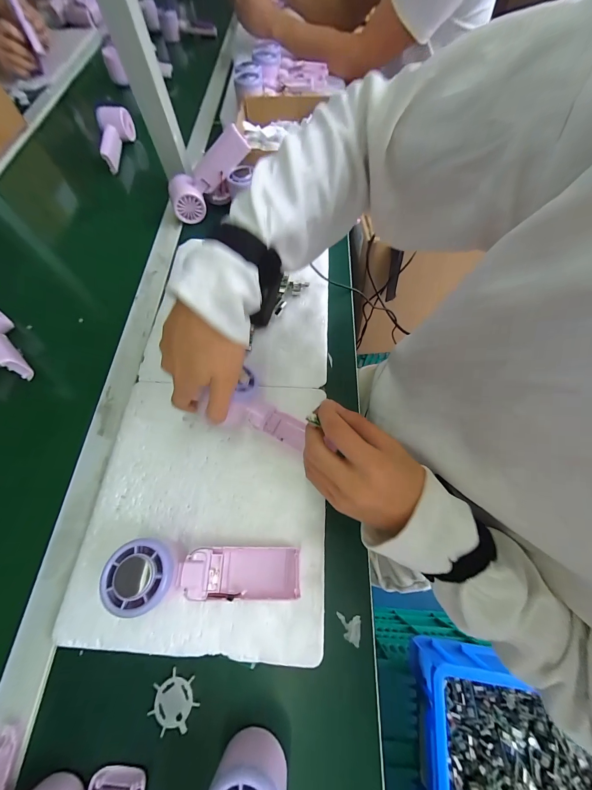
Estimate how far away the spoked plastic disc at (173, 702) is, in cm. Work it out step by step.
Opposite edges: (174, 666), (174, 730)
True span ≈ 5.5 cm
Apparent span = 730 - 666 = 64 px
Focal length ≈ 290 px
Distance = focal length × true span / apparent span = 290 × 5.5 / 64 = 24.9 cm
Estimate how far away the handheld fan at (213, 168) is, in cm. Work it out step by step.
Opposite edges: (174, 214), (247, 141)
True span ≈ 17.4 cm
Apparent span = √((247 - 174)² + (214 - 141)²) = 103 px
Distance = focal length × true span / apparent span = 290 × 17.4 / 103 = 49.0 cm
